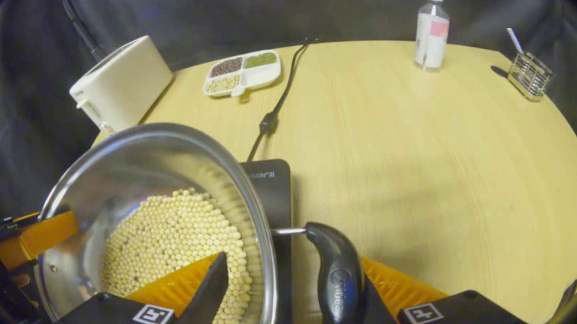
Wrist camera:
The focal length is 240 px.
- What is the distance between the point at (178, 157) and the desk at (436, 152), measured point to point in centimeters? No need to be exact.
- 30 centimeters.
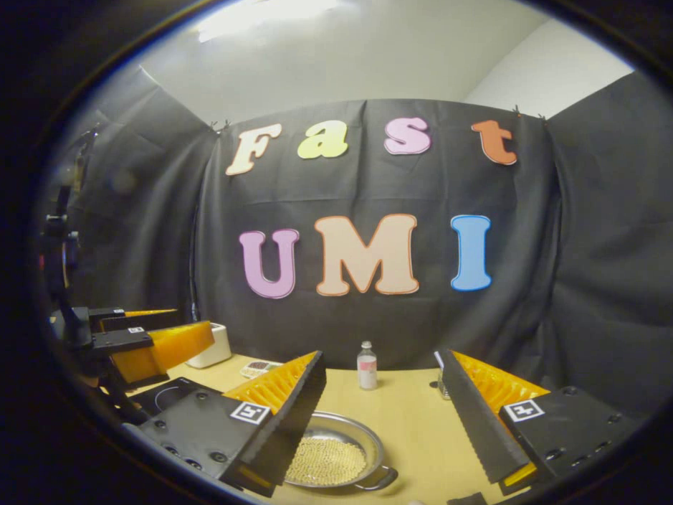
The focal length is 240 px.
- What is the distance between the point at (400, 290) and the point at (193, 312), measured point to point in centimeters? No need to be exact.
- 95 centimeters.
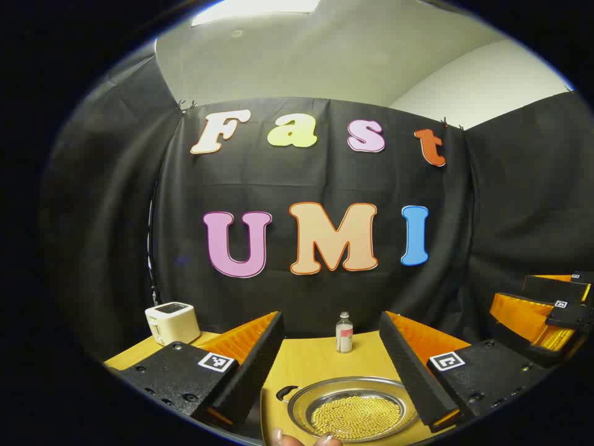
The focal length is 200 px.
- What is the distance between the tan wooden table at (319, 356) and the point at (359, 261), measured point to point in centimeters? No need to be exact.
- 45 centimeters.
